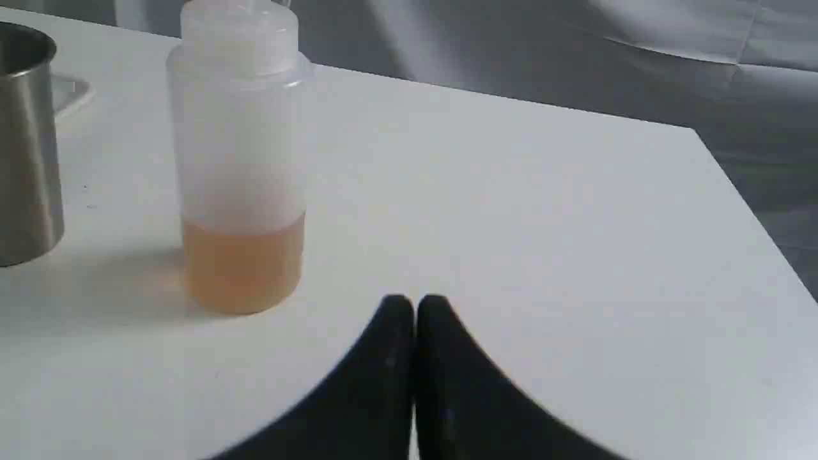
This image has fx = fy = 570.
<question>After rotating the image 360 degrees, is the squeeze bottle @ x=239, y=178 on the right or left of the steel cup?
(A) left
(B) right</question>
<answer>(B) right</answer>
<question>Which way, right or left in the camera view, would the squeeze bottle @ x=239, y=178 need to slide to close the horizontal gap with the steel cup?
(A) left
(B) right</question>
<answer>(A) left</answer>
